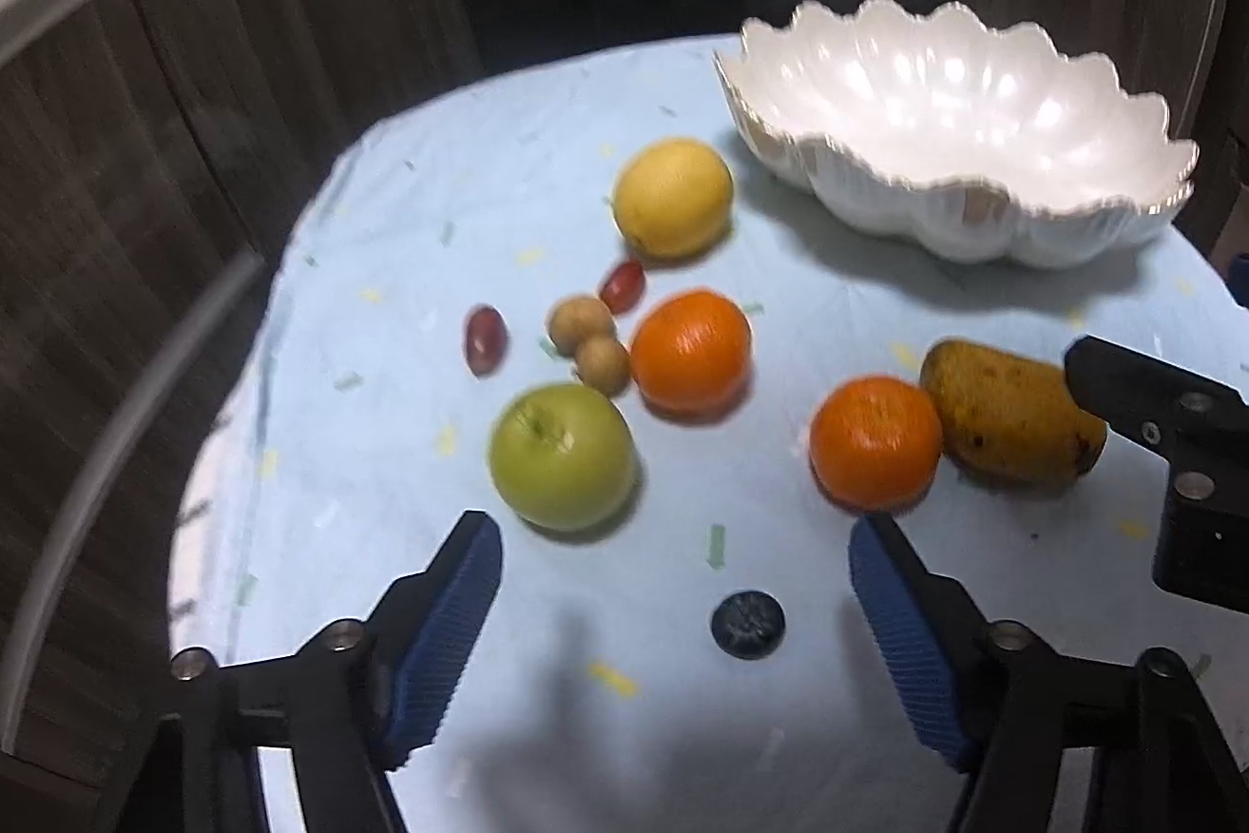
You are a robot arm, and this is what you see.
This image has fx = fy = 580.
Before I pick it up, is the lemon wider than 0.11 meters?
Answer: No.
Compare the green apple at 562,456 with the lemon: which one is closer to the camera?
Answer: The green apple.
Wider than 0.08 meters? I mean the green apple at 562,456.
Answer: No.
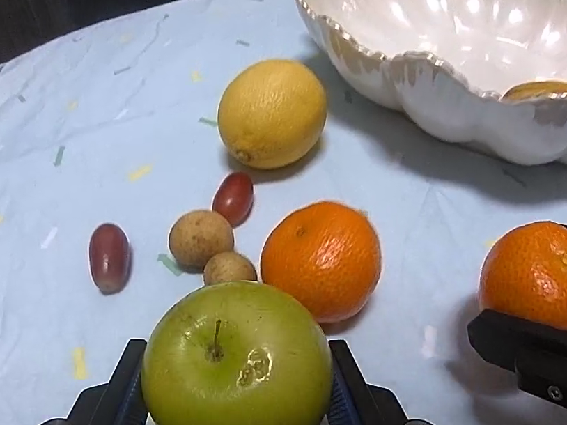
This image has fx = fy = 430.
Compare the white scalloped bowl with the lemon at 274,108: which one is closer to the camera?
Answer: The lemon.
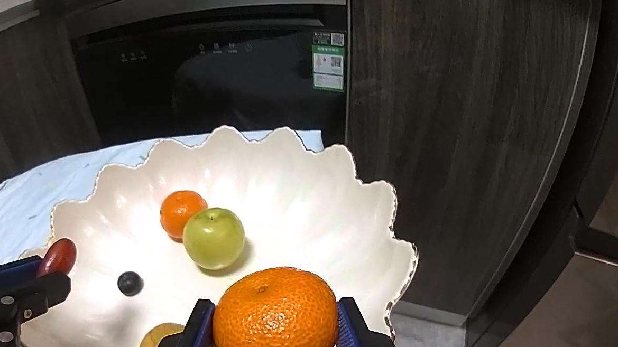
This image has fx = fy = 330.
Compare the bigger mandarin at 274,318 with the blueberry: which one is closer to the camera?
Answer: The bigger mandarin.
